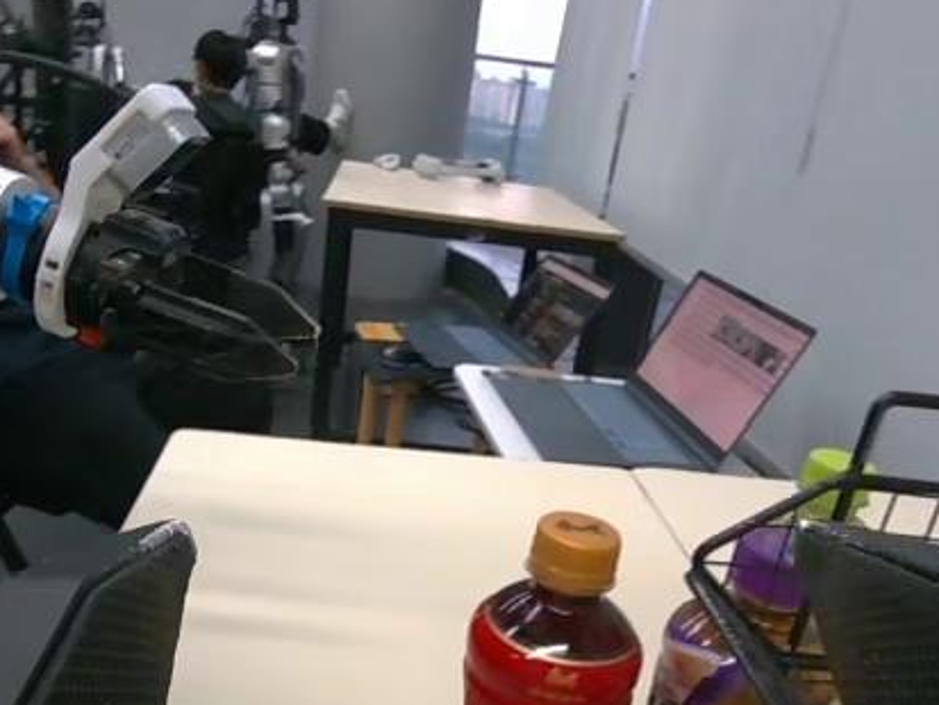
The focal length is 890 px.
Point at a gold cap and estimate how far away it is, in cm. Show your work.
Pixel: (576, 546)
Opposite edges: (532, 545), (616, 562)
Apparent span = √((616 − 532)² + (562 − 545)²) = 86 px
Physical span ≈ 2.9 cm
Depth = focal length × physical span / apparent span = 890 × 2.9 / 86 = 30.0 cm
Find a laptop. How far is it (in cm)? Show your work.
Pixel: (724, 353)
Opposite edges: (538, 451), (806, 325)
Apparent span = √((806 − 538)² + (451 − 325)²) = 296 px
Physical span ≈ 41.0 cm
Depth = focal length × physical span / apparent span = 890 × 41.0 / 296 = 123.3 cm
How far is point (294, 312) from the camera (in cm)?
41.7
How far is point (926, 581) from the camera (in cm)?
7.8
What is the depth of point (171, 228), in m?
0.41
